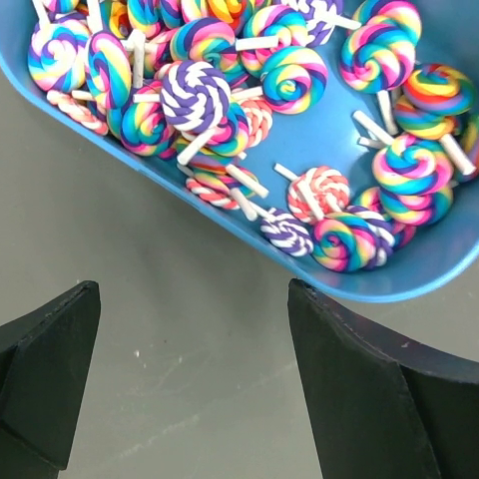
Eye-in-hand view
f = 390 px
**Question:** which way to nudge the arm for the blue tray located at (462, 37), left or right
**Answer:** right

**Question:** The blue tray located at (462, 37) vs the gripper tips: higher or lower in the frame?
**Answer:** higher

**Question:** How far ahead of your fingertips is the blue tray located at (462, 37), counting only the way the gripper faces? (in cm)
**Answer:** 8.7cm

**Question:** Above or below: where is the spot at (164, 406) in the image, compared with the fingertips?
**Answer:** below

